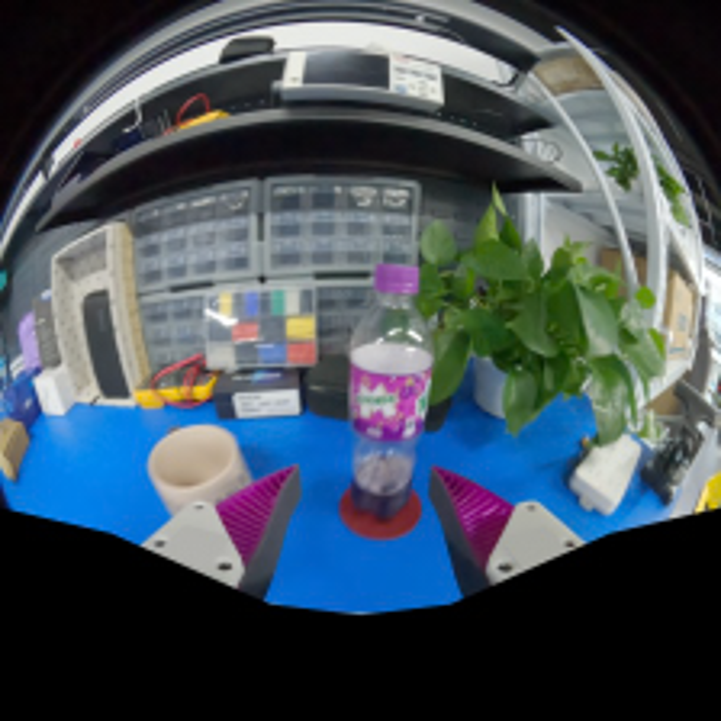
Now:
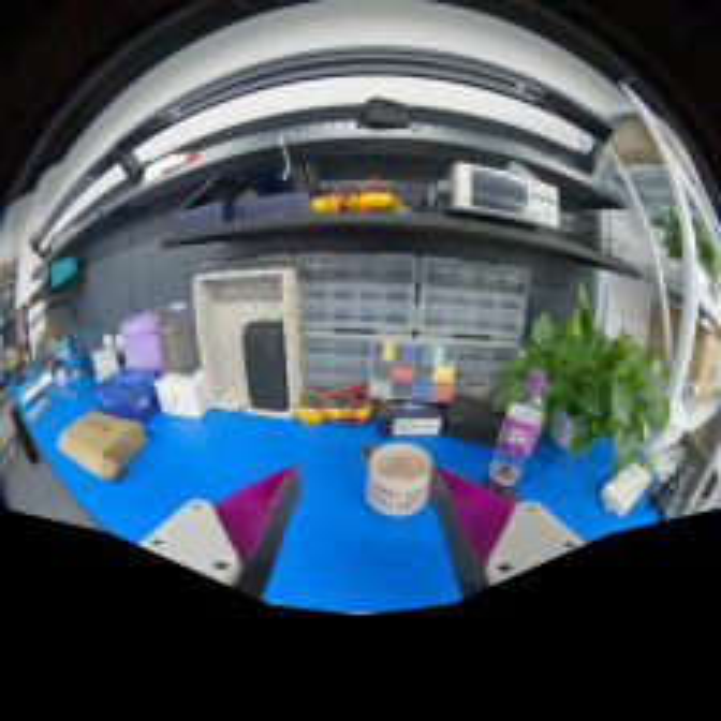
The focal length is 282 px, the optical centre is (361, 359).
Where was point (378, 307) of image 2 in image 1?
[215, 251]
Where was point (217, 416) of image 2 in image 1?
[78, 411]
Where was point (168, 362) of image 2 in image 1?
[43, 356]
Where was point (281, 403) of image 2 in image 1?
[122, 388]
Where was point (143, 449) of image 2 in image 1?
[28, 451]
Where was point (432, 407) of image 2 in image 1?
[290, 374]
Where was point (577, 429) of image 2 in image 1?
[517, 386]
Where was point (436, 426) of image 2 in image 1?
[293, 401]
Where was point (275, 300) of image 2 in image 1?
[113, 266]
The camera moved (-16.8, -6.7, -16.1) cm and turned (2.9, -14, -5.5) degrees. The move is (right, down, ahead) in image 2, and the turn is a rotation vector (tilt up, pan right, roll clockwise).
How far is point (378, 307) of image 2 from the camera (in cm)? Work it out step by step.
Same point in image 1: (215, 251)
Lens distortion: too large to triangulate
Estimated depth ≈ 63.8 cm
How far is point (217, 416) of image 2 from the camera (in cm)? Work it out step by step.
Same point in image 1: (78, 411)
Lens distortion: too large to triangulate
Estimated depth ≈ 64.3 cm
